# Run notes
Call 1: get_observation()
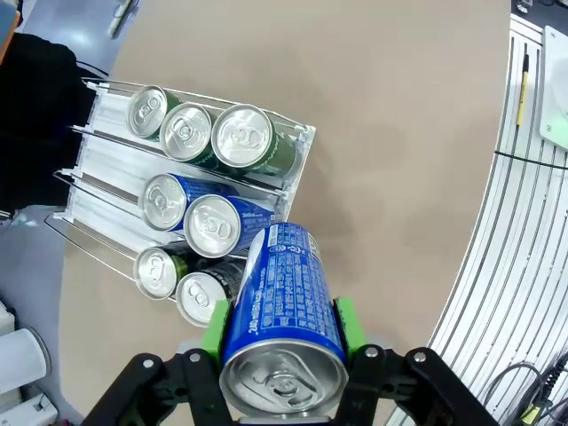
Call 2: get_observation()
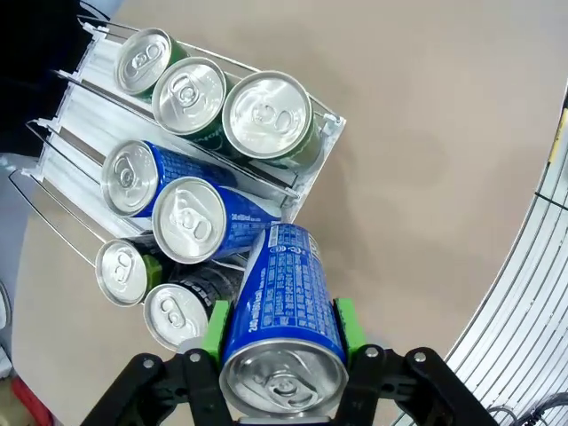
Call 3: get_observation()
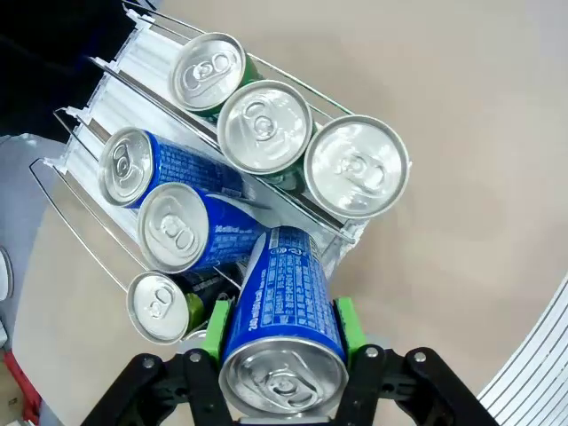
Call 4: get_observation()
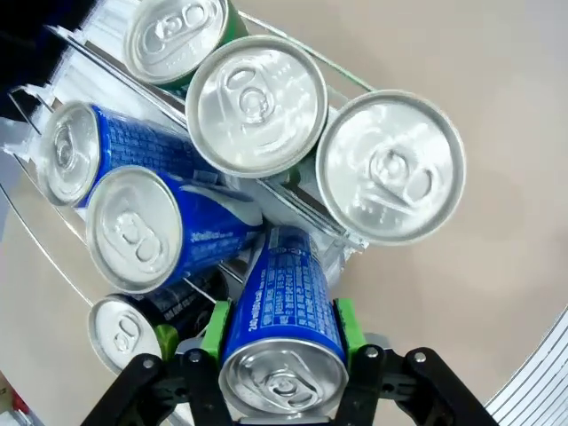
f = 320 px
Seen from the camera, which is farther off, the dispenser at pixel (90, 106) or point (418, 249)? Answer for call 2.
The dispenser at pixel (90, 106).
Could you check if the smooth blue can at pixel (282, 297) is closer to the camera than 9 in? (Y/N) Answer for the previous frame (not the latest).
Y.
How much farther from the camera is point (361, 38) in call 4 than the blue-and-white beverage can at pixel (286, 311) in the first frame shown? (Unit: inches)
4.7 in.
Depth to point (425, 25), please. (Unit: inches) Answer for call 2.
Around 11.3 in.
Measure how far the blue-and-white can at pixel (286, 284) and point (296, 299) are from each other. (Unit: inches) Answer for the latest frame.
Around 0.5 in.
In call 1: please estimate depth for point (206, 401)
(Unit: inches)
Around 3.2 in.
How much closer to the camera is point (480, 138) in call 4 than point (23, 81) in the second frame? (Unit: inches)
2.4 in.
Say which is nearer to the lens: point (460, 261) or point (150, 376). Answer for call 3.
Point (150, 376).
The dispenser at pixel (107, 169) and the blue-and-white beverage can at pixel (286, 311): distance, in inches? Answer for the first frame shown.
Around 17.6 in.
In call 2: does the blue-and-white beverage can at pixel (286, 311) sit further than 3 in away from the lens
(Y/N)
Y.
